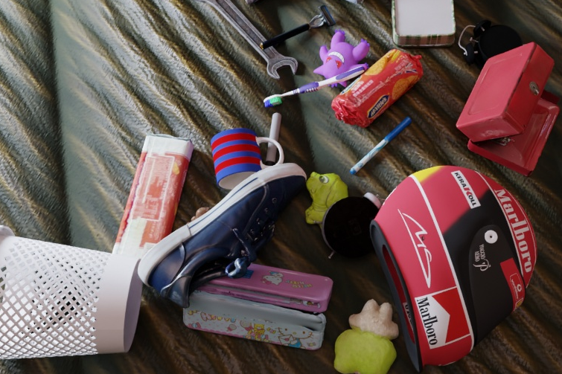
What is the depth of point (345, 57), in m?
1.17
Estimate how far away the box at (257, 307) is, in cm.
103.4
